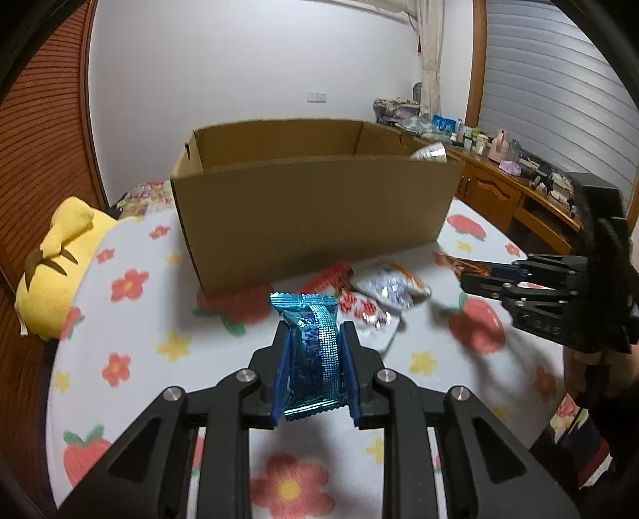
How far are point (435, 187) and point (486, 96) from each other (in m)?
1.957

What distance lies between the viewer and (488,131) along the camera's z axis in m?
1.350

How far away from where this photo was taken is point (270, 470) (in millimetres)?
113

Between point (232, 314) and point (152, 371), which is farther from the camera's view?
point (232, 314)

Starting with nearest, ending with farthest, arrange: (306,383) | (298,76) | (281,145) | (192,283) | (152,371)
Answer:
1. (306,383)
2. (152,371)
3. (192,283)
4. (281,145)
5. (298,76)

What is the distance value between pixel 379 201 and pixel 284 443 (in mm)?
218

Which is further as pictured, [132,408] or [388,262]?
[388,262]

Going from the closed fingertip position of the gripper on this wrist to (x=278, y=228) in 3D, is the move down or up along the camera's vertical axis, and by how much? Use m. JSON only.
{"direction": "up", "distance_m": 0.065}

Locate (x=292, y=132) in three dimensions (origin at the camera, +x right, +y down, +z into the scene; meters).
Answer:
(-0.042, -0.220, 0.364)

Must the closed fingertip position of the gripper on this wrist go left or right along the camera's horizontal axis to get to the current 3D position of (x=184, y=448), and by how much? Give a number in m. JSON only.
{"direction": "left", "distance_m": 0.041}

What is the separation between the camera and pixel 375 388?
0.074 meters

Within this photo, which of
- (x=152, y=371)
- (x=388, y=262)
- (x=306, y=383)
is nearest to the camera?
(x=306, y=383)

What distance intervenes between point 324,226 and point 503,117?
196.2cm

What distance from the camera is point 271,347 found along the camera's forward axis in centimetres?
9.8

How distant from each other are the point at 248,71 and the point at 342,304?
6.627 feet

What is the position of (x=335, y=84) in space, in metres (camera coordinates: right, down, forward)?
(0.147, -1.549, 1.679)

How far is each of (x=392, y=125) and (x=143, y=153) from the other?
83.97 inches

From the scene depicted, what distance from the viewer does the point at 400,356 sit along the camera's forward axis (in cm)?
18.6

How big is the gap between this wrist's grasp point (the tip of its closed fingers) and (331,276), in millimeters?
99

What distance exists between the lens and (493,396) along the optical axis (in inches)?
5.91

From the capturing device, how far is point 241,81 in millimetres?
1443

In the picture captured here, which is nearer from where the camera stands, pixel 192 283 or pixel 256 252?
pixel 256 252

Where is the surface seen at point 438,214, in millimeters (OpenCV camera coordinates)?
(151, -64, 279)

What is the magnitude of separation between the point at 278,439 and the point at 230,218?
0.532 feet

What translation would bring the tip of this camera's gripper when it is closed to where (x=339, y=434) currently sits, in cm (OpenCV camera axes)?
(1.4, 7.9, 0.6)

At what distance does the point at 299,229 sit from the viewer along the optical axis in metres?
0.211

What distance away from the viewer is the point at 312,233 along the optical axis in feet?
0.720
